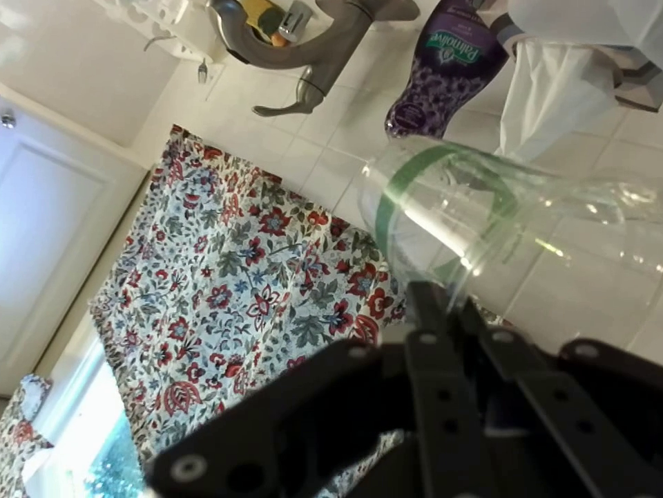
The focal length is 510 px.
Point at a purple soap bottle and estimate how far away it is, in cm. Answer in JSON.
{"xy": [450, 70], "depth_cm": 56.5}
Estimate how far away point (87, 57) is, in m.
1.729
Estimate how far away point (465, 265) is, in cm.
15.8
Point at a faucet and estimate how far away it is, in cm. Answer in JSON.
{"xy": [320, 48], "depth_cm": 83.9}
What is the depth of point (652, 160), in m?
0.468
